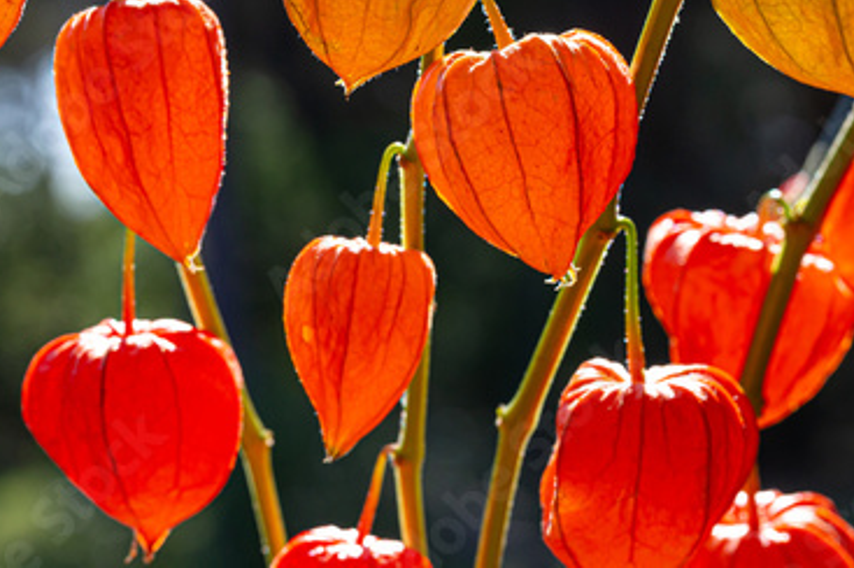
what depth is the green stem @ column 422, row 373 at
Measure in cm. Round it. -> Depth: 47cm.
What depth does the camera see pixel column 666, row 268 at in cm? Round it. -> Somewhere near 49cm.
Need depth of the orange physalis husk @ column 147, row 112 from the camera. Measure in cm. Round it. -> 40cm or so.
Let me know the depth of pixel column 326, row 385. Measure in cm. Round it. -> Approximately 42cm.
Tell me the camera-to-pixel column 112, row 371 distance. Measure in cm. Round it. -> Its depth is about 45cm.
